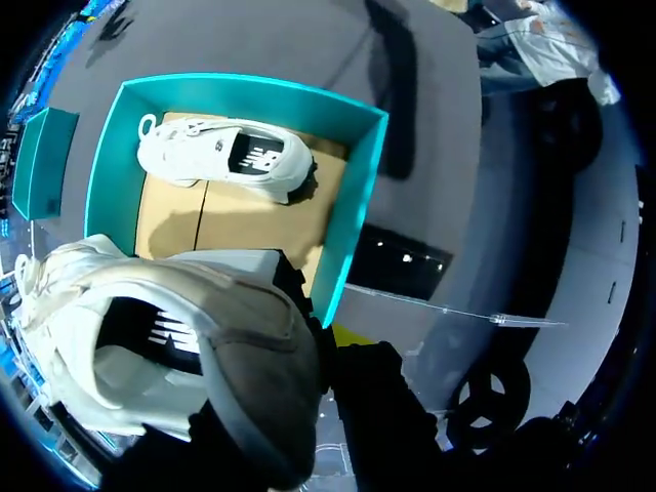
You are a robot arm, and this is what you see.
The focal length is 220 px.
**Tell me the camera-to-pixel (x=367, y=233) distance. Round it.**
Approximately 36 cm

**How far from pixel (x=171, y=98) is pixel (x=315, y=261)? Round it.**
Approximately 36 cm

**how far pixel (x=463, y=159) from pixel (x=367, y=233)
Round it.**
Approximately 27 cm

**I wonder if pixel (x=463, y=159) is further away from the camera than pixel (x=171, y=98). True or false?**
True

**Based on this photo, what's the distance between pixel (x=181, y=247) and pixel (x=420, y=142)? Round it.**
Approximately 47 cm

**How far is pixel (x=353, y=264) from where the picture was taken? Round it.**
Approximately 36 cm

